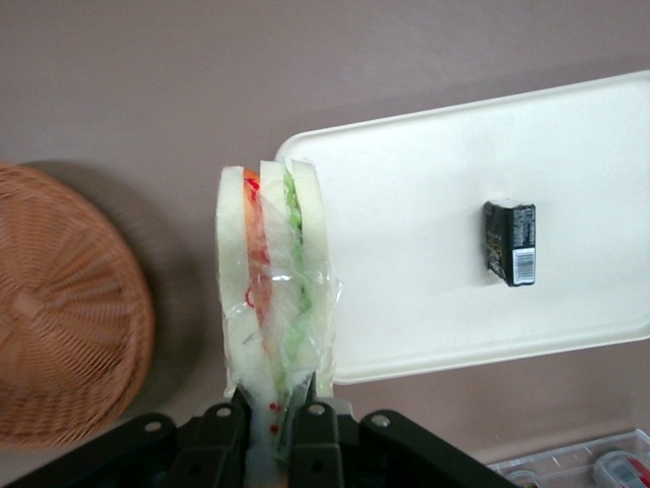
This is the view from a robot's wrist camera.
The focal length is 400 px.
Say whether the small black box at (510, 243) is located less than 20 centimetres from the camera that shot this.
no

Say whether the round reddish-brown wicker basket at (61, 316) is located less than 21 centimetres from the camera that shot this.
no

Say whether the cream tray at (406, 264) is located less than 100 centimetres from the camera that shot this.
yes

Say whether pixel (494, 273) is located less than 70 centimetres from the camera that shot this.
yes

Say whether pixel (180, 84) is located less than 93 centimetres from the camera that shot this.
yes

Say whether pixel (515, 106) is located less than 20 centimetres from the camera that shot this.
no

